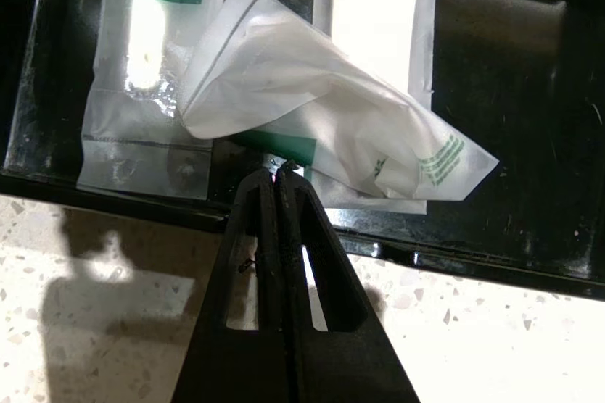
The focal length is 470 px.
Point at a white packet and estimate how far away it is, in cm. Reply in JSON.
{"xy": [268, 72], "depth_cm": 12.6}
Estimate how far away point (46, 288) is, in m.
0.16
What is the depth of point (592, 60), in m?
0.16
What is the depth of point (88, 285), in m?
0.16
